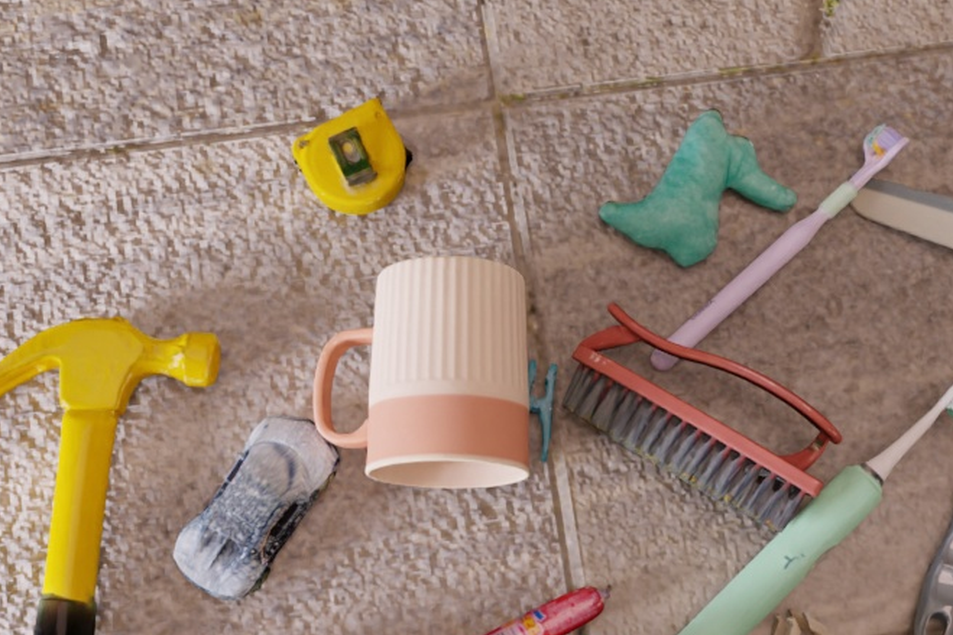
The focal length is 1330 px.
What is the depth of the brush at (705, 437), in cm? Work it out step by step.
Opposite edges: (574, 348), (821, 483)
Real span parallel to the image plane ≈ 14.9 cm
Apparent span = √((821 - 574)² + (483 - 348)²) = 281 px
Depth = focal length · real span / apparent span = 1330 · 14.9 / 281 = 70.5 cm
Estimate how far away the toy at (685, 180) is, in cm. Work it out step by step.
Opposite edges: (640, 246), (751, 142)
Real span parallel to the image plane ≈ 8.5 cm
Apparent span = √((751 - 640)² + (246 - 142)²) = 152 px
Depth = focal length · real span / apparent span = 1330 · 8.5 / 152 = 74.4 cm
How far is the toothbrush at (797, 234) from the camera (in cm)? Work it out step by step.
Opposite edges: (897, 131), (660, 369)
Real span parallel to the image plane ≈ 18.7 cm
Apparent span = √((897 - 660)² + (369 - 131)²) = 336 px
Depth = focal length · real span / apparent span = 1330 · 18.7 / 336 = 74.0 cm
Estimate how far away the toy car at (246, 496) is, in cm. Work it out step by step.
Opposite edges: (314, 425), (200, 588)
Real span parallel to the image plane ≈ 10.4 cm
Apparent span = √((314 - 200)² + (588 - 425)²) = 199 px
Depth = focal length · real span / apparent span = 1330 · 10.4 / 199 = 69.5 cm
